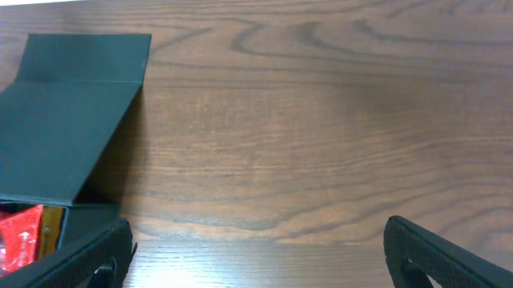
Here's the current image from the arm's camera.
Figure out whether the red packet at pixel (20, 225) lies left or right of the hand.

Left

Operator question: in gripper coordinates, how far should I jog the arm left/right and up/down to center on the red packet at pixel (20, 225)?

228mm to the left and 106mm down

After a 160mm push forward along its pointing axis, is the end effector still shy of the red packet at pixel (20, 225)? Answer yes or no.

No

